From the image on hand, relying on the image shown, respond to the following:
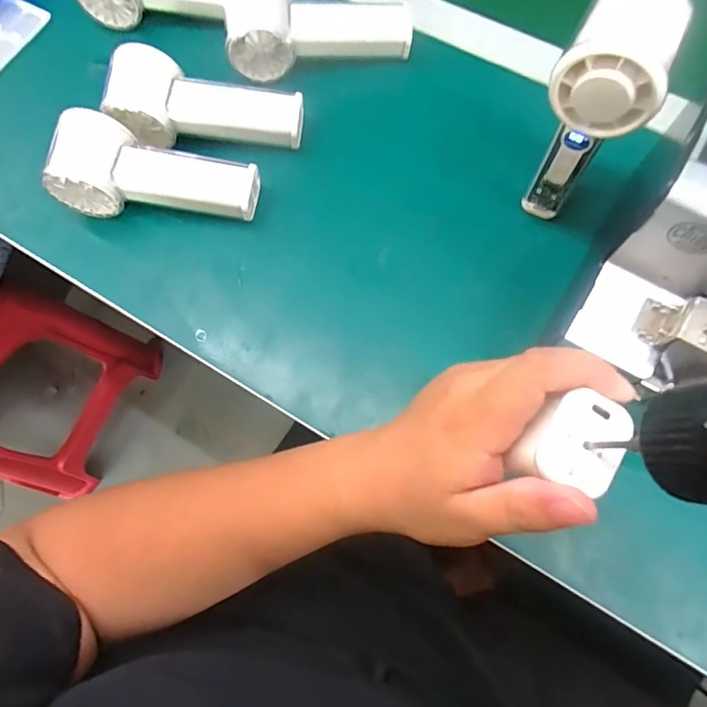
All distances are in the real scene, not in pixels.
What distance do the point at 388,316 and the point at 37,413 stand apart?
101.4 centimetres

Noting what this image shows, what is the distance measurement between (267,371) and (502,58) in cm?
32.7

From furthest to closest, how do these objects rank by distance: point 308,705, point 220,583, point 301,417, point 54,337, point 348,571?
point 54,337 > point 348,571 > point 301,417 > point 220,583 > point 308,705

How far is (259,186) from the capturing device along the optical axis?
1.321 ft

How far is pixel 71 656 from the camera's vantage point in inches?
10.11

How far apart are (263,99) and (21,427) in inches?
40.33

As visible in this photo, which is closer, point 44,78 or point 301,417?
point 301,417

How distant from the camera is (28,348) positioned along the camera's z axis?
3.831 ft

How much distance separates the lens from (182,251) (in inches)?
15.39

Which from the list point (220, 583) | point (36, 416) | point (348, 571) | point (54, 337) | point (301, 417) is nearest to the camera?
point (220, 583)

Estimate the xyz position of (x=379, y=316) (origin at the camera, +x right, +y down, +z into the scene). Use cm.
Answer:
(1.9, -2.7, 36.5)

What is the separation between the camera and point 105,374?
961mm

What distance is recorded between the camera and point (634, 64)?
9.80 inches

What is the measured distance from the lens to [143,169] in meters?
0.374

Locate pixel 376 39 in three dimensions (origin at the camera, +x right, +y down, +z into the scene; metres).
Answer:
(0.019, -0.260, 0.412)

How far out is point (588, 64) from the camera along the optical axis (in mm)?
256

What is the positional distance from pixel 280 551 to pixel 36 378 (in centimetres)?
116.4

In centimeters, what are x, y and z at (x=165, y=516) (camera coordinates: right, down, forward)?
(-10.3, 8.9, 27.2)

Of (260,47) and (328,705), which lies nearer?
(328,705)

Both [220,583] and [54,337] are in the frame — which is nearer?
[220,583]

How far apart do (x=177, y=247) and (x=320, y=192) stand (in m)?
0.122

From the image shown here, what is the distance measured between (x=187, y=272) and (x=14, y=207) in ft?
0.575

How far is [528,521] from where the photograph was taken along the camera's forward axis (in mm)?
190
